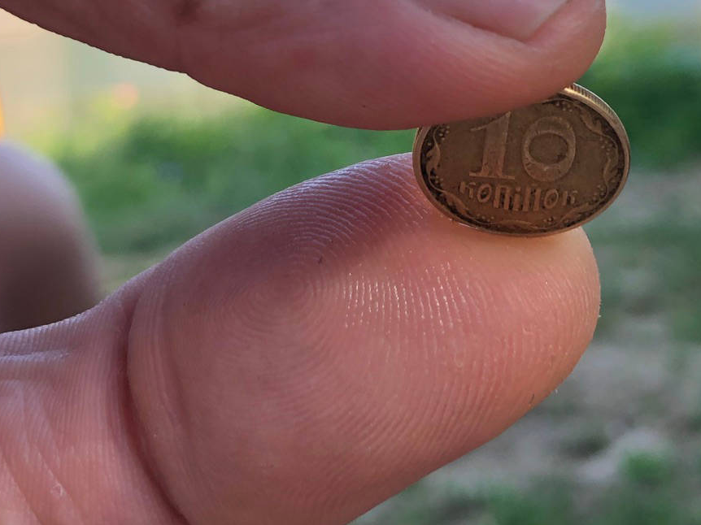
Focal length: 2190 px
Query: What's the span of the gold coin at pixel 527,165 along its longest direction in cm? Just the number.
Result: 1.6
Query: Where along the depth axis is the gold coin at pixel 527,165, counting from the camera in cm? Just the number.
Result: 16.7
